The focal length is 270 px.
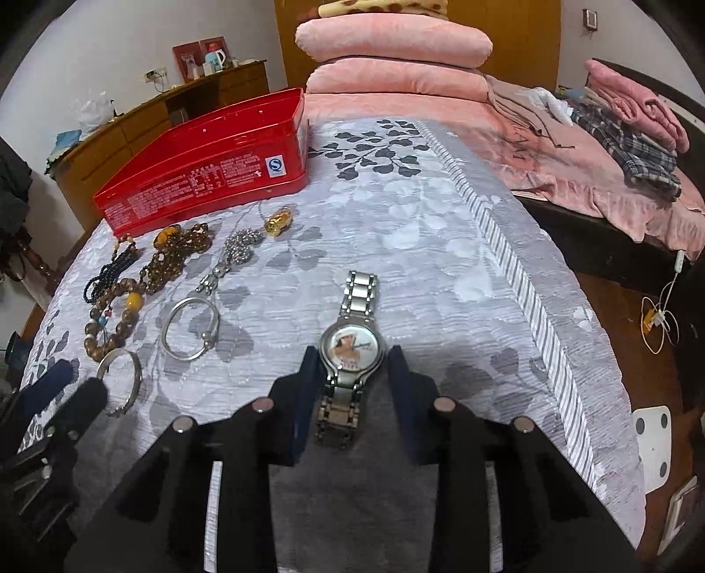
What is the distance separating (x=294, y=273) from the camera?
168 mm

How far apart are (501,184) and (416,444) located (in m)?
0.253

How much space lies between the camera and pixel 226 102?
1646 millimetres

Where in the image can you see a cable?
(661,318)

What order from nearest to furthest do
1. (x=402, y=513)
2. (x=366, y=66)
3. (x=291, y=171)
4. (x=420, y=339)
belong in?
1. (x=402, y=513)
2. (x=420, y=339)
3. (x=291, y=171)
4. (x=366, y=66)

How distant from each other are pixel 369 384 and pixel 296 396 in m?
0.047

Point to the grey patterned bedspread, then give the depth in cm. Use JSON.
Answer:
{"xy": [419, 247], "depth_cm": 17.4}

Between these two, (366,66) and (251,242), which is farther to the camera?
(366,66)

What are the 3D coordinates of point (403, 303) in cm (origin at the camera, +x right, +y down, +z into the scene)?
(2.7, 0.8, 14.8)

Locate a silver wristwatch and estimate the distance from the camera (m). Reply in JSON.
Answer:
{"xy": [351, 348], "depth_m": 0.124}

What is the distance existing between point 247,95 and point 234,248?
101.43 inches

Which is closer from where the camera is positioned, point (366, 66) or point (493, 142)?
point (493, 142)

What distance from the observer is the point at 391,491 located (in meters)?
0.087

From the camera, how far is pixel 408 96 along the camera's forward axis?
0.684m

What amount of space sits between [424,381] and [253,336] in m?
0.096

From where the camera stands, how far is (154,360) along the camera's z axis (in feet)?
0.437

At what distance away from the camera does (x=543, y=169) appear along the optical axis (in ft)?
1.878

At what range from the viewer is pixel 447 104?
638 mm

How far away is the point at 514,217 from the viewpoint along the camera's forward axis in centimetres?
18.9

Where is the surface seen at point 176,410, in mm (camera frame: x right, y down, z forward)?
(-97, 66, 113)
